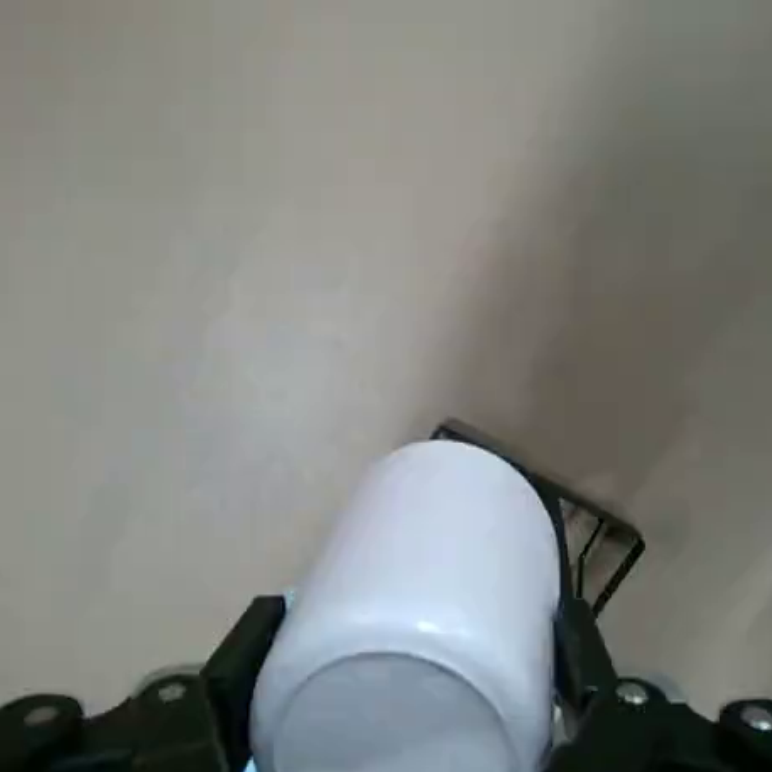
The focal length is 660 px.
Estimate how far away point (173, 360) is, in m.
0.36
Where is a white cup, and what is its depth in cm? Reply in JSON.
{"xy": [406, 685], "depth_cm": 11.7}
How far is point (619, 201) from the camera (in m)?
0.33
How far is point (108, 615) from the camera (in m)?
0.40
